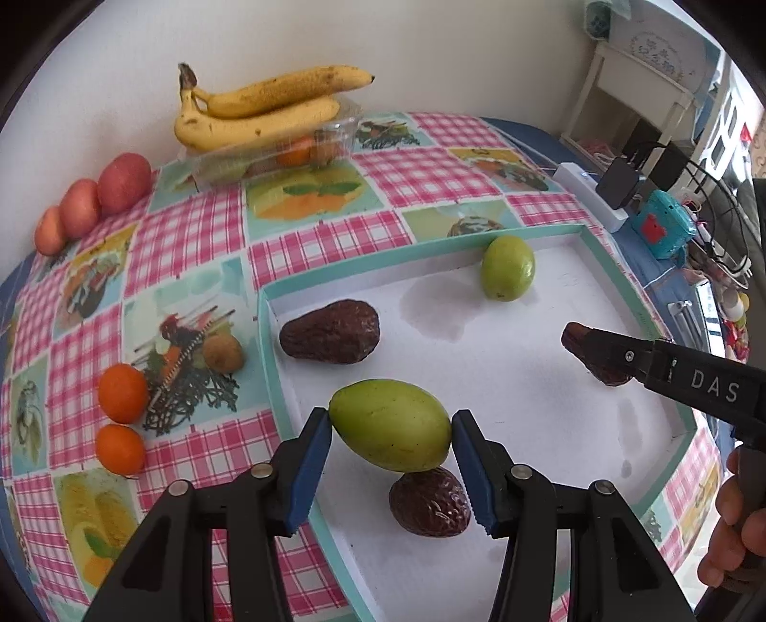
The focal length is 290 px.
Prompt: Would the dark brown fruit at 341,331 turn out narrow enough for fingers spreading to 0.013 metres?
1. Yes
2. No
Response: 2. No

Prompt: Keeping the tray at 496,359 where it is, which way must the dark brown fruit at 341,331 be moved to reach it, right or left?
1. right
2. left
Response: 1. right

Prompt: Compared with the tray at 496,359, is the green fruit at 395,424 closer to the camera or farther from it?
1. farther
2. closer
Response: 2. closer

